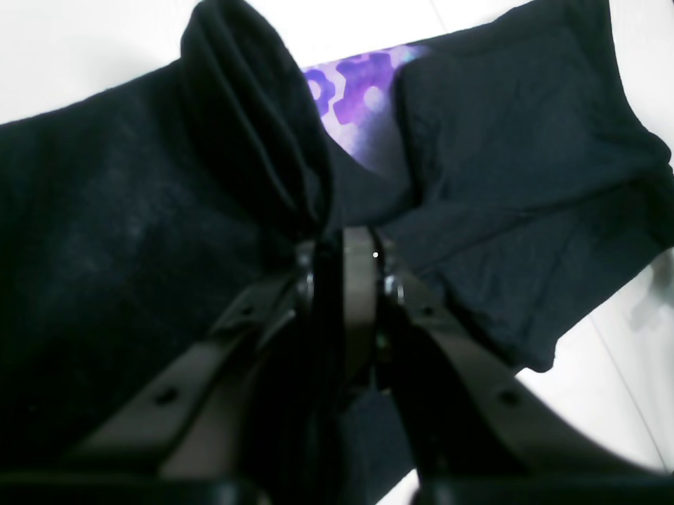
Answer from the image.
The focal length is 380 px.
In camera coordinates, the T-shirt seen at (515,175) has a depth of 0.22 m.
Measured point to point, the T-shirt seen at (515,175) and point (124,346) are 0.21 m apart.
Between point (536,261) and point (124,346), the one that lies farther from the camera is point (536,261).
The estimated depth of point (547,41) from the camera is 0.26 m.
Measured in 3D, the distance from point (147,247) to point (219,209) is 0.03 m.
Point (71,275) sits 0.12 m from the camera.
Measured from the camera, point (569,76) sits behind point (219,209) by 0.11 m.
